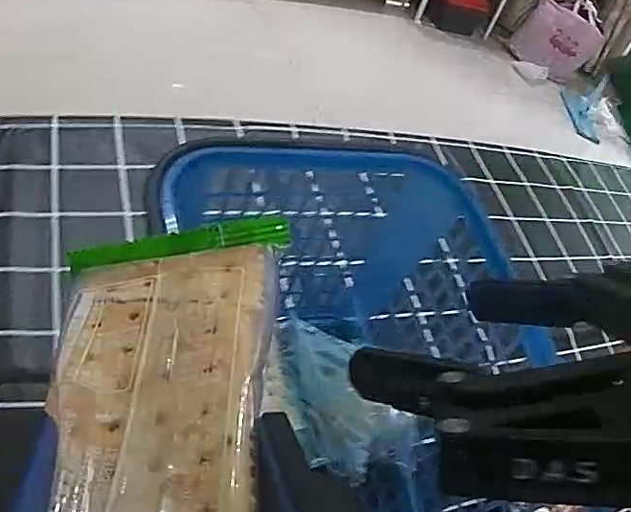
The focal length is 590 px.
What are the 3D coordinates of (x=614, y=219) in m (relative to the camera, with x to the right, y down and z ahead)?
(0.359, -0.043, 0.629)

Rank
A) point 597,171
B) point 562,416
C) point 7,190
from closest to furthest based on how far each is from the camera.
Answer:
point 562,416 → point 7,190 → point 597,171

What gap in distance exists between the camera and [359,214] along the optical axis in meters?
0.342

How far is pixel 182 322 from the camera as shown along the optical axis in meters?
0.131

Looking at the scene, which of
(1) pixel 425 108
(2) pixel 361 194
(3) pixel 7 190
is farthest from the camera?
(1) pixel 425 108

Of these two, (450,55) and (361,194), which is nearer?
(361,194)

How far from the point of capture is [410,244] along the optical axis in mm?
350

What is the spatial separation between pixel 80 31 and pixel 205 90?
352 mm

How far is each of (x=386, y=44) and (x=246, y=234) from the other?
1.607m

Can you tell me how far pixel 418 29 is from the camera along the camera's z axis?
69.74 inches

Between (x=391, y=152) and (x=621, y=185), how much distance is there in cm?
52.3

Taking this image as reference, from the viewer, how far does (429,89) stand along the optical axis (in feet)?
5.068

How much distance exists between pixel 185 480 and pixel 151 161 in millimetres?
366

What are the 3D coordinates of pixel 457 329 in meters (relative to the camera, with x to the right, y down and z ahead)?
(0.082, 0.040, 0.325)

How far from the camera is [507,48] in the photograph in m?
1.931

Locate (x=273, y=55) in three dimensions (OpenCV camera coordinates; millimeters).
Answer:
(-87, -493, 1398)

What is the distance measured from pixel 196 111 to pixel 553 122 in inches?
45.63

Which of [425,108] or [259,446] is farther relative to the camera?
[425,108]

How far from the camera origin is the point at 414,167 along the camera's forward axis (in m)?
0.326

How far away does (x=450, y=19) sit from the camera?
1794 millimetres

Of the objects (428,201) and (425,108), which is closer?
(428,201)

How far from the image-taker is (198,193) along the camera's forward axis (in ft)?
0.920

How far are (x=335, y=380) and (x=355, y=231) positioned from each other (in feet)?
0.309
